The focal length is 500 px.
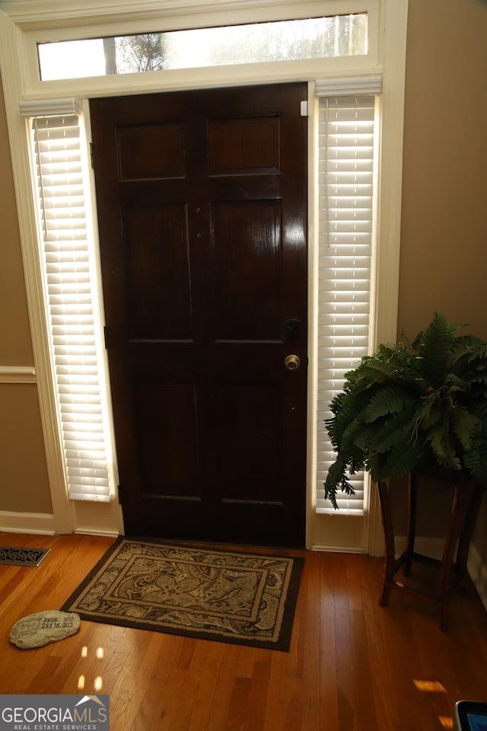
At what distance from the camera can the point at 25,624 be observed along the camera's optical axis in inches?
83.7

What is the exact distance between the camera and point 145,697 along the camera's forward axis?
1772mm

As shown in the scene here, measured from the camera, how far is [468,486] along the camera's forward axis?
2186 mm

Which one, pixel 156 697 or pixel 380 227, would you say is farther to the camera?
pixel 380 227

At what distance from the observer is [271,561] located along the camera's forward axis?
8.21 feet

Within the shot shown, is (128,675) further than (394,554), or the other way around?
(394,554)

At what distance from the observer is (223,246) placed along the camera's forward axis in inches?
93.7

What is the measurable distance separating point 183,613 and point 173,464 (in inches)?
29.2

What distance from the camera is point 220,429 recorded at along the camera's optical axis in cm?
256

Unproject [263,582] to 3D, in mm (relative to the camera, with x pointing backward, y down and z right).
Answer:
(-2352, 1022, 95)

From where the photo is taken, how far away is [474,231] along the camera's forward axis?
7.11 feet

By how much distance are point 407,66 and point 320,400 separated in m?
1.49

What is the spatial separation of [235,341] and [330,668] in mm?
1431

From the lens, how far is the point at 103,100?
2.33m

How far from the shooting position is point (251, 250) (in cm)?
236

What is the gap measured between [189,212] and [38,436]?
4.78ft

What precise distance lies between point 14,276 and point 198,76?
133 centimetres

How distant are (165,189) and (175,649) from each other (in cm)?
201

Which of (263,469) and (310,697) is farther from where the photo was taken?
(263,469)

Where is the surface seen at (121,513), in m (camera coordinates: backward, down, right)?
(-2.75, 0.82, -0.68)

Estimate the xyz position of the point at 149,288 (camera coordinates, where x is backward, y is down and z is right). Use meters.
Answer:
(-2.48, -0.38, -0.47)
